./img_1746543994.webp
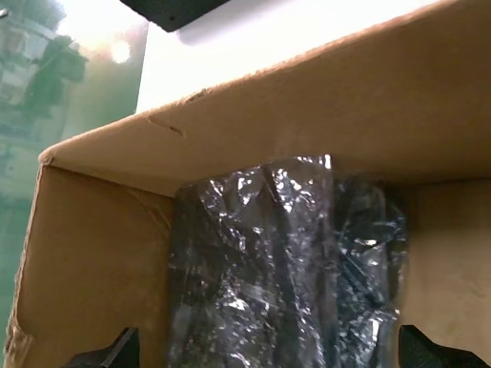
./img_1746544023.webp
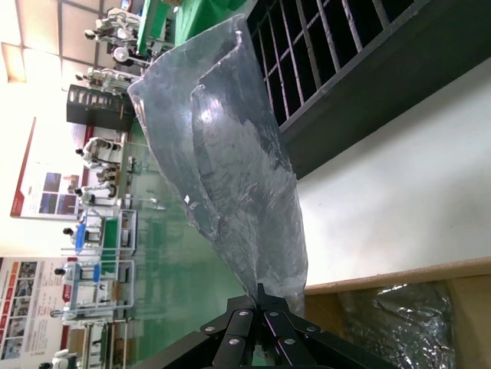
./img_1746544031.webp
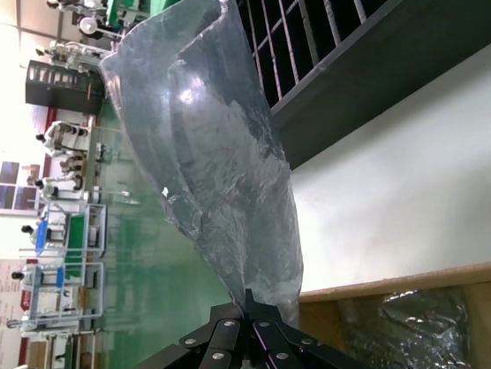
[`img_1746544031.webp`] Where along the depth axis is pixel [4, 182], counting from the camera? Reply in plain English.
I'd estimate 639.4 cm.
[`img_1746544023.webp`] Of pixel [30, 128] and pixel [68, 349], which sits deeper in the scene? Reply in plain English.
Pixel [30, 128] is more distant.
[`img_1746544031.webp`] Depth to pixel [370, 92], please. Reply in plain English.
Looks like 44.8 cm.
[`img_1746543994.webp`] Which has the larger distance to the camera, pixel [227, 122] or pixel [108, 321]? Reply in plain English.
Pixel [108, 321] is the more distant one.
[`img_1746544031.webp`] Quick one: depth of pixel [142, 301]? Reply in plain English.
Depth: 403.2 cm.
